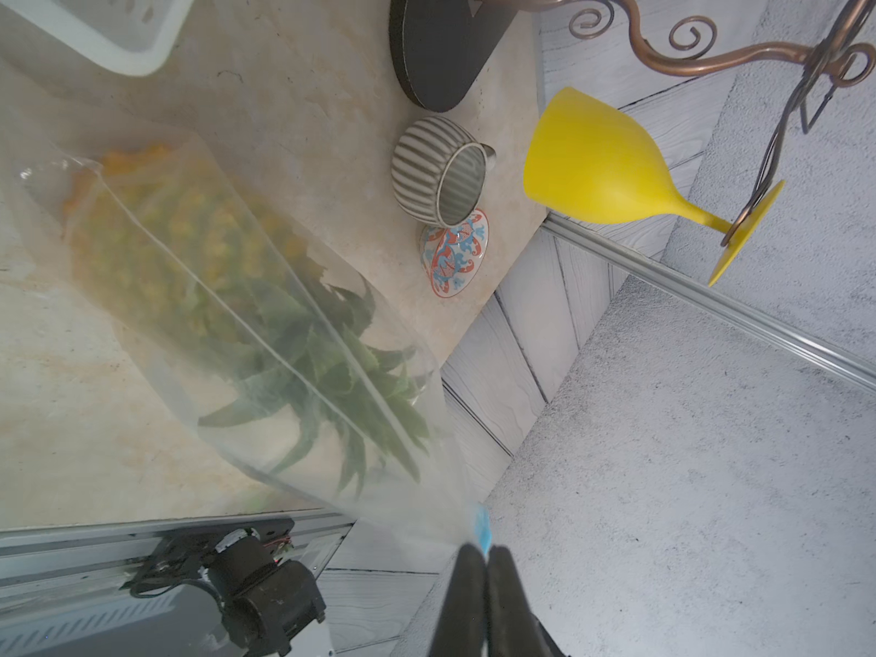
### How far is the white basket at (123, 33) from my fingertips in cm?
Approx. 24.3 cm.

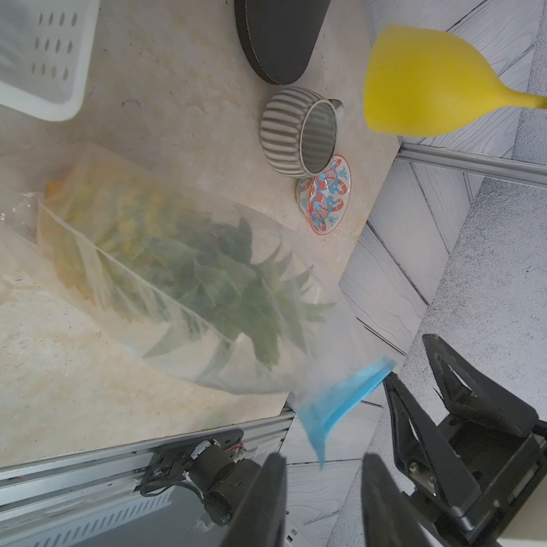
### How far is the white basket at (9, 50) from my fingertips in cm?
Approx. 31.5 cm.

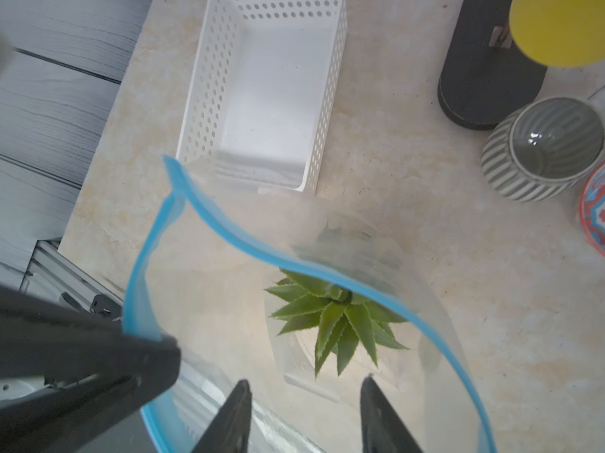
### How far is the striped mug from my fingertips in cm?
Approx. 33.4 cm.

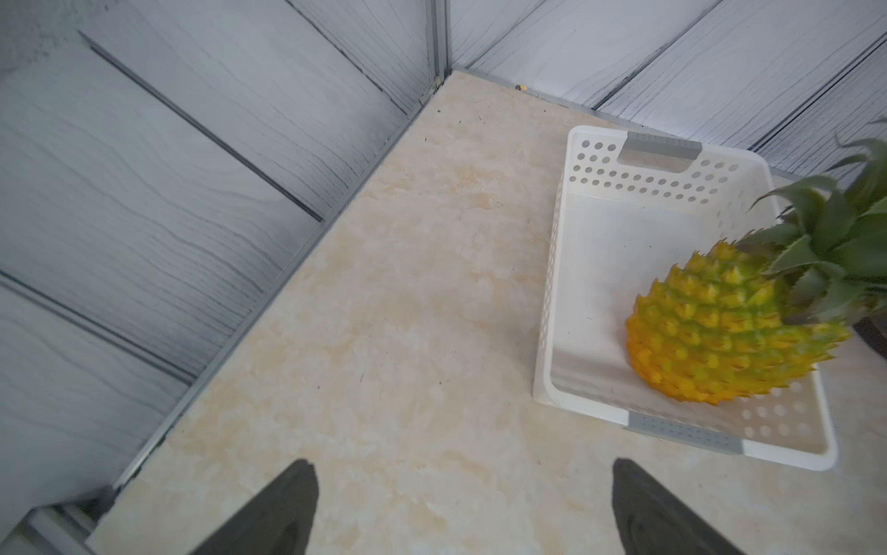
### How far is the white basket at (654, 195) from my fingertips in cm?
Approx. 40.5 cm.

